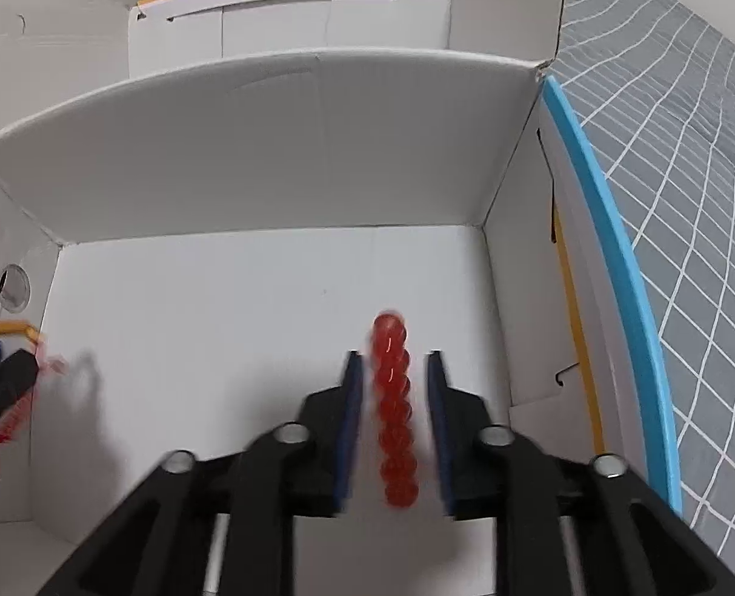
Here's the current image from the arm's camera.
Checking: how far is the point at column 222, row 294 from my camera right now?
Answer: 21.1 cm.
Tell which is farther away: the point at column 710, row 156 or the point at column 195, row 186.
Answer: The point at column 710, row 156.
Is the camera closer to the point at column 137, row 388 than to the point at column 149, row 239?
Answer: Yes.
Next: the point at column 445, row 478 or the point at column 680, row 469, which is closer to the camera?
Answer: The point at column 445, row 478.
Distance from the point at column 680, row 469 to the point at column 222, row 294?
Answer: 30.9 cm.
